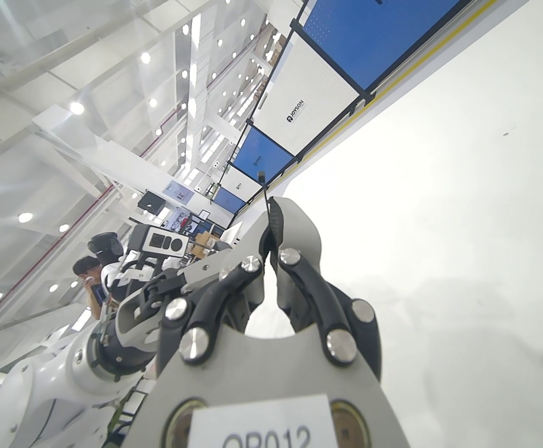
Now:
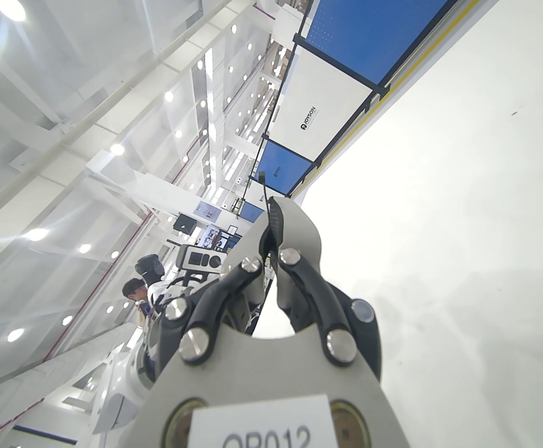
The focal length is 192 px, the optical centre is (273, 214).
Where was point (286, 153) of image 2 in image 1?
[268, 143]
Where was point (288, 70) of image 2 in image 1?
[280, 57]
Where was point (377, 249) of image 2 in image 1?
[357, 251]
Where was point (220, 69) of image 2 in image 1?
[208, 40]
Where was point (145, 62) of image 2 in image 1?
[120, 11]
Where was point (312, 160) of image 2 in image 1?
[293, 154]
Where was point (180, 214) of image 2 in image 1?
[147, 192]
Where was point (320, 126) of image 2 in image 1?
[306, 121]
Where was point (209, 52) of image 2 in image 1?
[198, 18]
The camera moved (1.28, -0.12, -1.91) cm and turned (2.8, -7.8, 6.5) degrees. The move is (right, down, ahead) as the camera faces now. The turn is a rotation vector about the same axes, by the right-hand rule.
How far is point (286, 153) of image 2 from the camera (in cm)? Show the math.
In image 1: (268, 143)
Lens distortion: small
With the camera's turn undone = (268, 143) rotated by (-2.8, 7.8, -6.5) degrees = (287, 153)
Disparity in x = 287 − 286 = 1 px, too small to triangulate
Depth ≈ 337.1 cm
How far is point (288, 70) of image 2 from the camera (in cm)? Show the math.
In image 1: (280, 57)
Lens distortion: small
With the camera's turn undone = (280, 57) rotated by (-2.8, 7.8, -6.5) degrees = (289, 70)
Disparity in x = 289 − 288 = 1 px, too small to triangulate
Depth ≈ 222.6 cm
